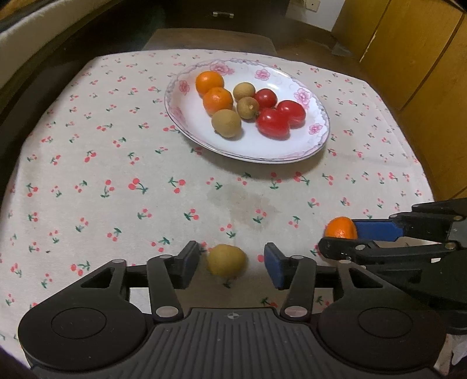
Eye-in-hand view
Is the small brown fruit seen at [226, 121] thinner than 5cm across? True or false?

True

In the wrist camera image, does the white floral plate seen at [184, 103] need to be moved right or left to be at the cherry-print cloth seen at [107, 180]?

Left

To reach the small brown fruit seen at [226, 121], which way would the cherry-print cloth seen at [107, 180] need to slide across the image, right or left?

Right

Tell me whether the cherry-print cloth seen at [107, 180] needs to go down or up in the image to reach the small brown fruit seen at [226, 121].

Up

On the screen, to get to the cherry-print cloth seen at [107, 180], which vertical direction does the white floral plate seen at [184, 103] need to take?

Down

